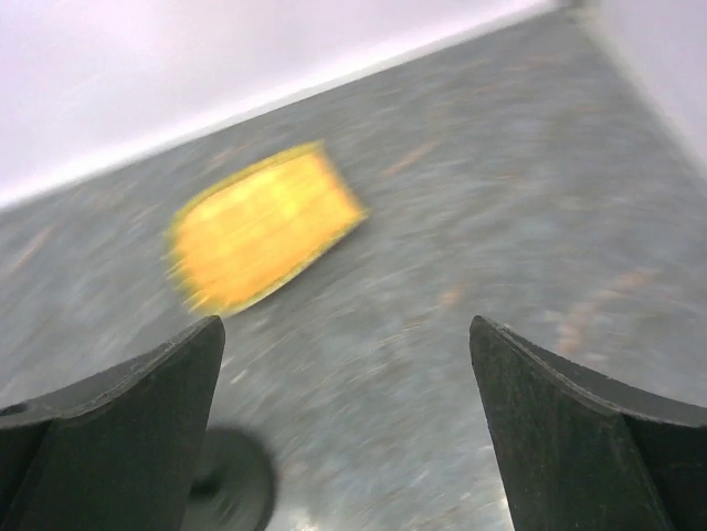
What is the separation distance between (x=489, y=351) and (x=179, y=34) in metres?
0.549

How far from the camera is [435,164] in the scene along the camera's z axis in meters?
0.498

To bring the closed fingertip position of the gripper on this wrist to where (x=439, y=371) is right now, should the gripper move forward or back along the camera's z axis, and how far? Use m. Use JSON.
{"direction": "forward", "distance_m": 0.255}

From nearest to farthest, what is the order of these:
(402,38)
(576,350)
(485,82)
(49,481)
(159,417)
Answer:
(49,481) < (159,417) < (576,350) < (485,82) < (402,38)

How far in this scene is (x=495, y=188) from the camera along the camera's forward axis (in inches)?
18.42

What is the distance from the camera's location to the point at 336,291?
0.461 metres

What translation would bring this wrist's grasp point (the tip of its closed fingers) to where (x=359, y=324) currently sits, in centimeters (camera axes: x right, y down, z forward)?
(1.0, 3.8, 29.1)

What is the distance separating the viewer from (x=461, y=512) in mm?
353

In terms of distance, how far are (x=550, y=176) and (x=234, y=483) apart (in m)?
0.438

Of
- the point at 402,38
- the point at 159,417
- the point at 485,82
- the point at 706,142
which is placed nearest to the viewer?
the point at 159,417

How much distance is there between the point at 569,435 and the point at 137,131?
67.3 cm

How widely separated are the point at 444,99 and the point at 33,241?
1.935ft

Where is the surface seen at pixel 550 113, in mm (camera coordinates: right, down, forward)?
(228, -175, 492)

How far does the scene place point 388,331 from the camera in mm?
430

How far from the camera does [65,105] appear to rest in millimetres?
557

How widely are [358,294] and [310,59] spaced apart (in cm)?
33.9

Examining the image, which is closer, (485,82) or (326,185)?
(326,185)

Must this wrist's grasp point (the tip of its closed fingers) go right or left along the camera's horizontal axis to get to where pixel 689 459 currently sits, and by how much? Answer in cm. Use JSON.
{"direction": "right", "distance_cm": 4.4}

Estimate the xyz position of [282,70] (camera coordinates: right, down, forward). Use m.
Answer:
(-0.094, -0.266, 0.584)

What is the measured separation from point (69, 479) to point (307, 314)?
39.0 cm

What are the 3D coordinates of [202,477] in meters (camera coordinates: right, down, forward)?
(-0.137, 0.194, 0.395)

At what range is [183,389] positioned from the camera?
0.114 meters

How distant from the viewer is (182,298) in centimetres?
50.3

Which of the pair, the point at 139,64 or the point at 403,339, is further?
the point at 139,64

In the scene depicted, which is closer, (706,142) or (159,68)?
(706,142)

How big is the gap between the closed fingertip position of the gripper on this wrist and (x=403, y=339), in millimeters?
284

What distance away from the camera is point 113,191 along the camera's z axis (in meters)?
0.602
